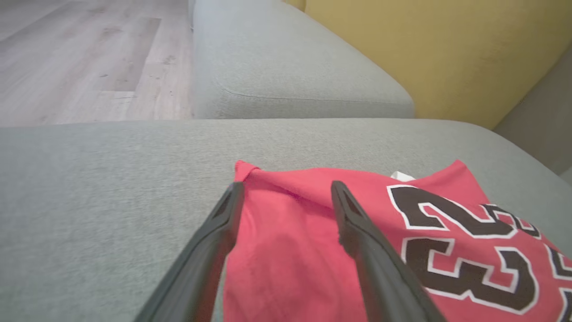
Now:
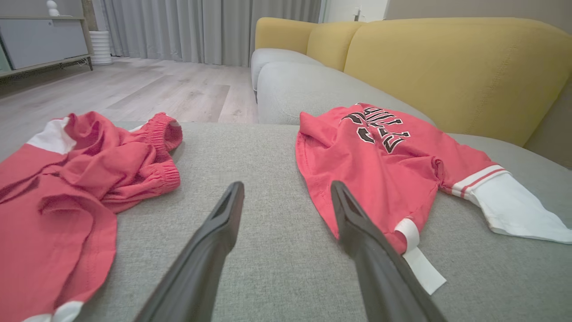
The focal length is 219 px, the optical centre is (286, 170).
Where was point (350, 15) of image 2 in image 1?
out of view
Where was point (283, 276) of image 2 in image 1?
out of view
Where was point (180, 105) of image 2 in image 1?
[88, 50]
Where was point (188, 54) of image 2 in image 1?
out of view
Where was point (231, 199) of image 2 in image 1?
on the gripper
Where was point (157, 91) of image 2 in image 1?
[55, 26]
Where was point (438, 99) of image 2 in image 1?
[418, 66]
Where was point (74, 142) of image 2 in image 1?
out of view
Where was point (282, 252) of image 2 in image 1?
out of view
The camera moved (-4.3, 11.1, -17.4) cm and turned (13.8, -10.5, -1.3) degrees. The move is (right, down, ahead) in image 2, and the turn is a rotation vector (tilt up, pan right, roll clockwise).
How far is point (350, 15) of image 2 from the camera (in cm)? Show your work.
Same point in image 1: out of view, so can't triangulate
Depth ≈ 218.0 cm
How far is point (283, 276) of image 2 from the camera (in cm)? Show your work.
Same point in image 1: out of view, so can't triangulate
Depth ≈ 16.5 cm
